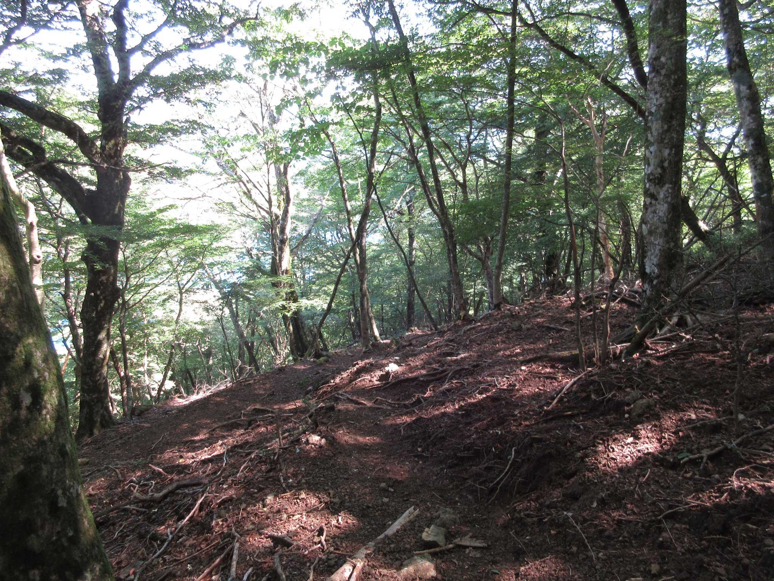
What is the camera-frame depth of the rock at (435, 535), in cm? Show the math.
Edges: (421, 535), (445, 535)
Physical span parallel to the image plane ~ 16.2 cm
Span in the image = 445 - 421 = 24 px
Focal length ~ 390 px
Distance = focal length * physical span / span in the image = 390 * 16.2 / 24 = 263.2 cm
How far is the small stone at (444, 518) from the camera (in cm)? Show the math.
Edges: (435, 514), (458, 522)
Physical span parallel to the image plane ~ 17.4 cm
Span in the image = sqrt((458 - 435)**2 + (522 - 514)**2) = 24 px
Distance = focal length * physical span / span in the image = 390 * 17.4 / 24 = 282.7 cm
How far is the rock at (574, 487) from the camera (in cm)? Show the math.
Edges: (581, 481), (567, 498)
Physical span parallel to the image plane ~ 14.7 cm
Span in the image = sqrt((581 - 567)**2 + (498 - 481)**2) = 22 px
Distance = focal length * physical span / span in the image = 390 * 14.7 / 22 = 260.6 cm
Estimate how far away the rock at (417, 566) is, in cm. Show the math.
Edges: (397, 573), (435, 569)
Physical span parallel to the image plane ~ 22.6 cm
Span in the image = sqrt((435 - 397)**2 + (573 - 569)**2) = 38 px
Distance = focal length * physical span / span in the image = 390 * 22.6 / 38 = 231.9 cm
